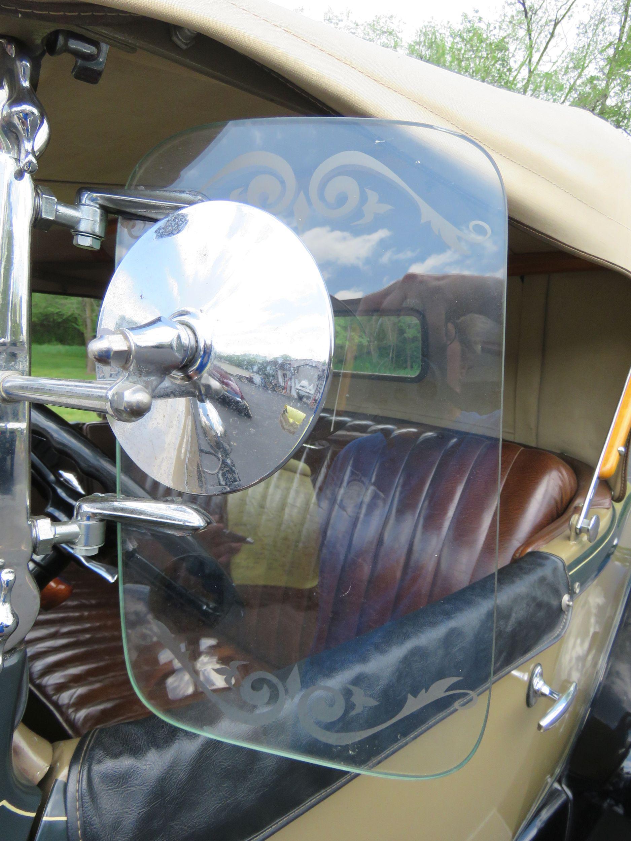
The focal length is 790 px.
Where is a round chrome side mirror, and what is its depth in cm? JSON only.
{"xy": [218, 345], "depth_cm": 31.4}
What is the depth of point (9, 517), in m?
0.344
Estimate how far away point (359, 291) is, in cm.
41.1
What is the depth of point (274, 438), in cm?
33.2
